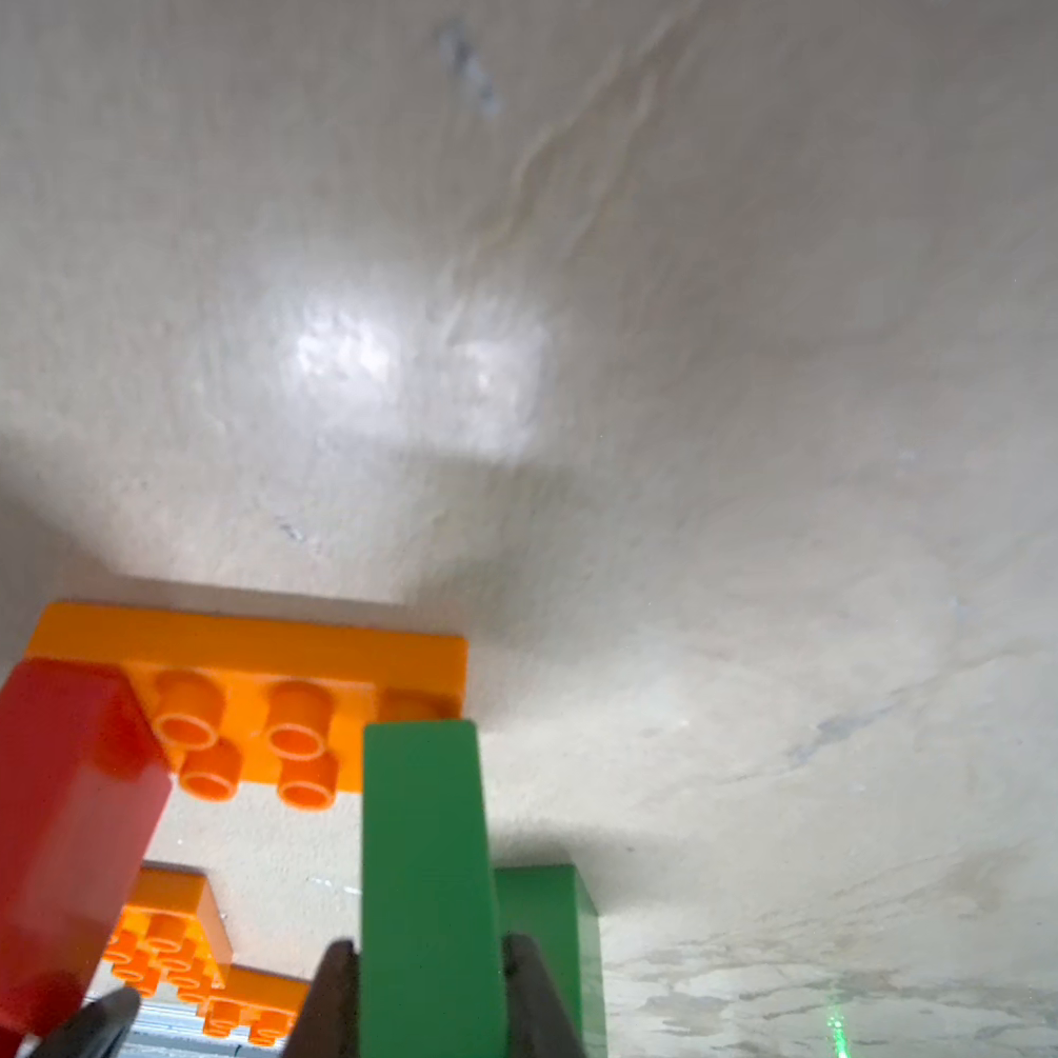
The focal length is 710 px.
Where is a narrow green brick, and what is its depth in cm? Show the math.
Position in the image: (435, 1017)
Edges: (361, 944), (498, 938)
Size in the image = √((498 - 361)² + (944 - 938)²) = 137 px
Physical size ≈ 1.5 cm
Depth = focal length × physical size / size in the image = 710 × 1.5 / 137 = 7.8 cm
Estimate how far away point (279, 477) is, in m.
0.088
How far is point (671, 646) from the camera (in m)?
0.104
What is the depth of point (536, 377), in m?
0.075
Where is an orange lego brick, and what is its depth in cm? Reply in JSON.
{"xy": [260, 697], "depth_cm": 10.4}
